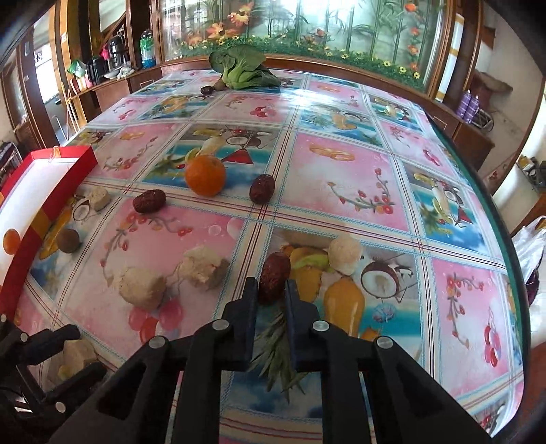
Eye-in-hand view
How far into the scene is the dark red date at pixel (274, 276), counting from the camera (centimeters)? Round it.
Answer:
The dark red date at pixel (274, 276) sits 12 cm from the camera.
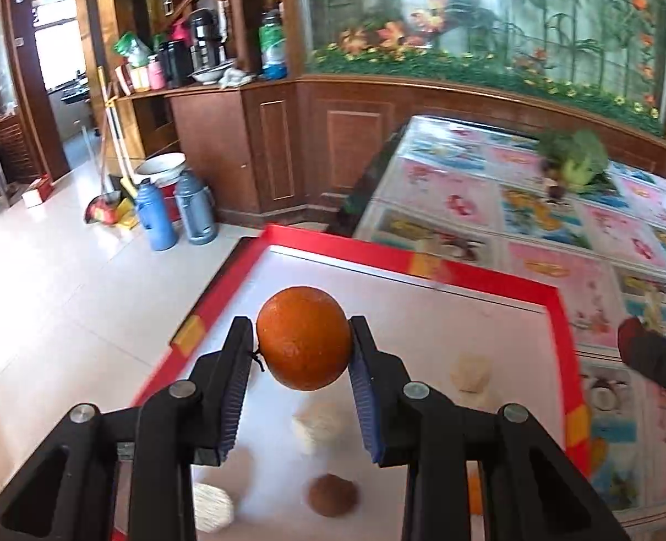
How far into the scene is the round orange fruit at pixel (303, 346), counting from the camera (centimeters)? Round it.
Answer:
The round orange fruit at pixel (303, 346) sits 10 cm from the camera.
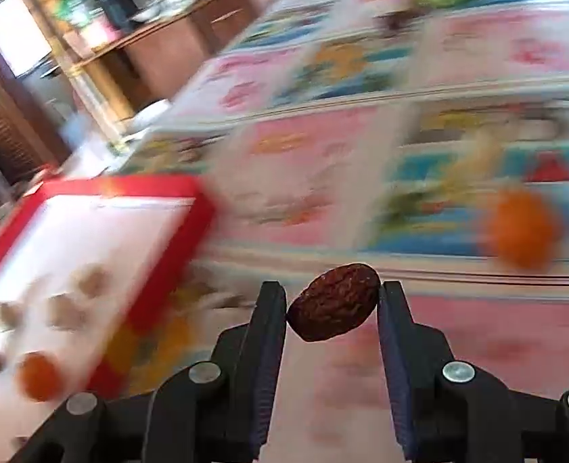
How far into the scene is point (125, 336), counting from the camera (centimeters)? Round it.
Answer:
Point (125, 336) sits 22 cm from the camera.
